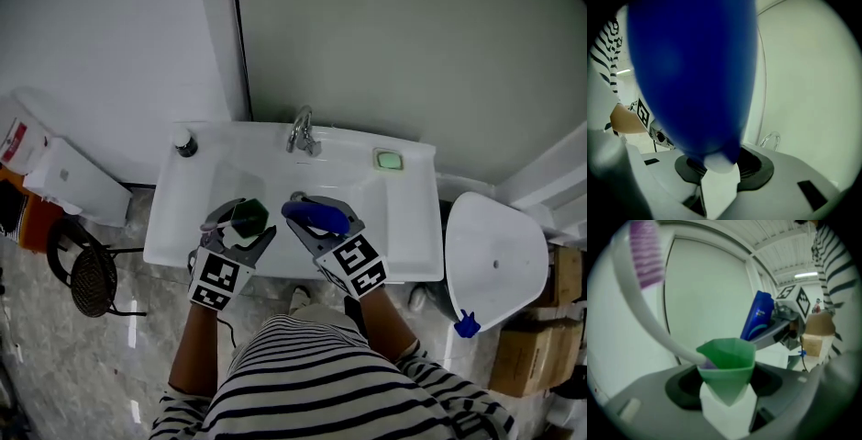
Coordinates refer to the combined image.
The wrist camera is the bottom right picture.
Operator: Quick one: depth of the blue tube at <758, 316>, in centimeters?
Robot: Around 11.9 centimeters.
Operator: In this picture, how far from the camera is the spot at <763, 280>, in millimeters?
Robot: Roughly 1688 millimeters.
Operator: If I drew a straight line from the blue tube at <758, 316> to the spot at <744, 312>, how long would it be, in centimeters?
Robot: About 101.4 centimeters apart.
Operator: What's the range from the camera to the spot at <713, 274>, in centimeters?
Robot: Roughly 68.4 centimeters.
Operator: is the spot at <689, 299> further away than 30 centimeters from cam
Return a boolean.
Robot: True
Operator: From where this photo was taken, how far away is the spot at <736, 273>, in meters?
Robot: It's about 0.966 meters away.
